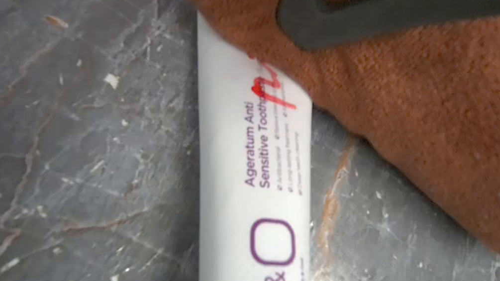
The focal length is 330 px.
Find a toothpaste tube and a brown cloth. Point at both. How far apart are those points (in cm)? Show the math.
Toothpaste tube: pixel (254, 107), depth ≈ 10.2 cm
Brown cloth: pixel (441, 92), depth ≈ 10.3 cm
Offset across the image ≈ 5.8 cm
Depth offset = 10.3 − 10.2 = 0.1 cm
Straight-line distance = √(offset across the image² + depth offset²) = √(5.8² + 0.1²) = 5.8 cm
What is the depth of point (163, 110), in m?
0.114
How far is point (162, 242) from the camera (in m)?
0.104
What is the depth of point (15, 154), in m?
0.096
